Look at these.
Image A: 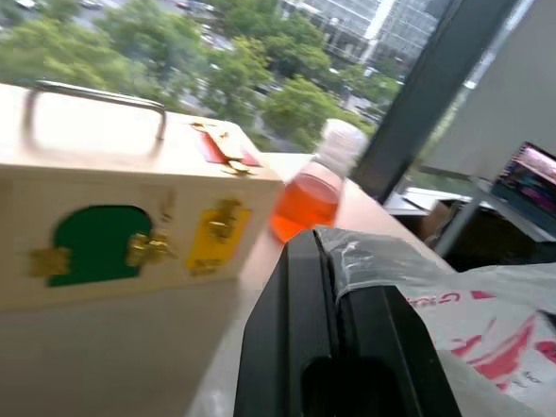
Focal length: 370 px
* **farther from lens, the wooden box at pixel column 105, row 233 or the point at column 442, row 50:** point at column 442, row 50
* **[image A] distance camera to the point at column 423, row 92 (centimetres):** 87.3
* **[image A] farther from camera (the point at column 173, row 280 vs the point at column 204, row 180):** point at column 173, row 280
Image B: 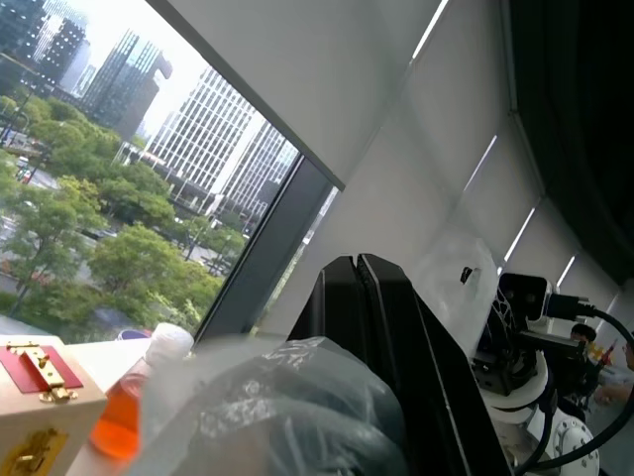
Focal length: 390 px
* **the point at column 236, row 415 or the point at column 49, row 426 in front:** point at column 236, row 415
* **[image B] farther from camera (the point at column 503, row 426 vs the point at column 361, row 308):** point at column 503, row 426
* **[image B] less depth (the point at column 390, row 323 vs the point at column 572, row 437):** point at column 390, row 323
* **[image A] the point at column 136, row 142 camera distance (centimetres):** 25.9
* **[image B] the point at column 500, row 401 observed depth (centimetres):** 27.1
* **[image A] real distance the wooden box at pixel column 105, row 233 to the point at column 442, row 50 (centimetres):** 83.8
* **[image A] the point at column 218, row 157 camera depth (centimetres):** 29.0
